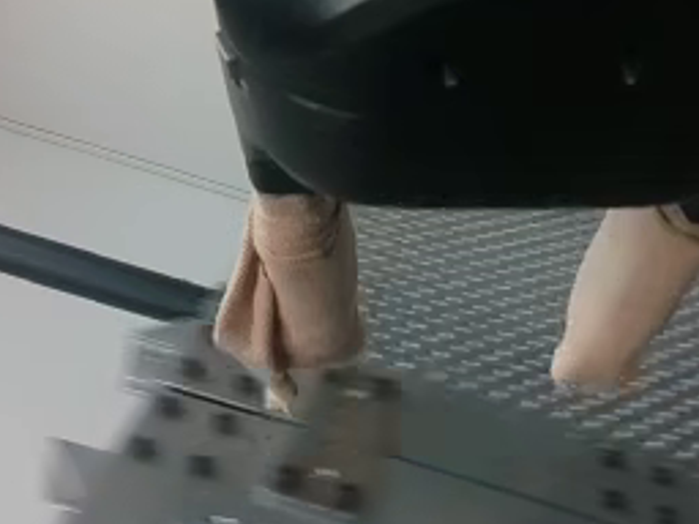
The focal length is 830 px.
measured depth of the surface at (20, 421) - 48 in.
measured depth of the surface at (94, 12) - 63 in.
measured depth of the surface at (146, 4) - 62 in.
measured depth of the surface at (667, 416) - 20 in.
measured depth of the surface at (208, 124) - 66 in.
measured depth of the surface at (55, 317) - 56 in.
